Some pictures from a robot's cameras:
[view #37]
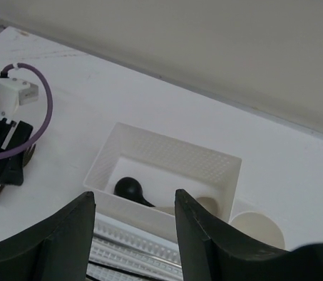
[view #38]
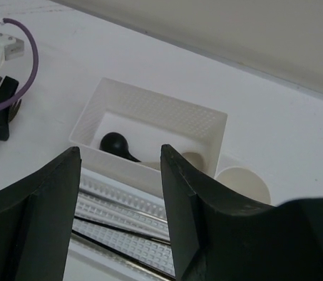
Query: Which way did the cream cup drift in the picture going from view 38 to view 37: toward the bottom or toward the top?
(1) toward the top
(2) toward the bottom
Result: (2)
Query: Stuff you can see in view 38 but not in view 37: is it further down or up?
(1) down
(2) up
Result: (1)
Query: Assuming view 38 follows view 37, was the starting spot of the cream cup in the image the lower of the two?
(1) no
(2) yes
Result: (2)
